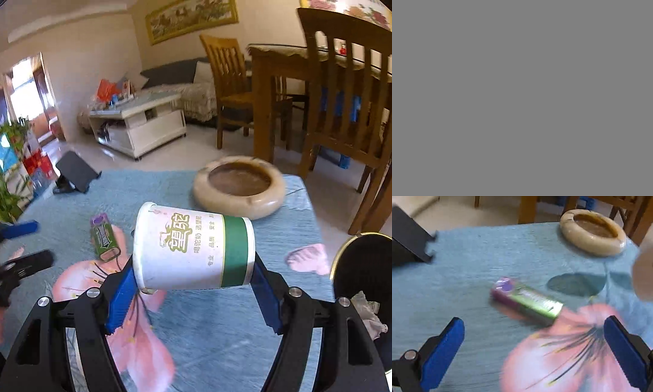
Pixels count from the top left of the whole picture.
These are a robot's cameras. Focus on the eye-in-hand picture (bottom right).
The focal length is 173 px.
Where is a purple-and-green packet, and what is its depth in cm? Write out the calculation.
Position in the image: (527, 301)
Opposite edges: (493, 284), (558, 315)
Size in pixels = √((558 − 493)² + (315 − 284)²) = 72 px
Actual size ≈ 8.0 cm
Distance from the camera = focal length × actual size / size in pixels = 173 × 8.0 / 72 = 19.2 cm
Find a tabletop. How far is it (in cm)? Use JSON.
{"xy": [467, 256], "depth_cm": 23.9}
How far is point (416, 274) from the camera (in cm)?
19.8
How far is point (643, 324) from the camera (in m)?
0.200
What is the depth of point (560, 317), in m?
0.196
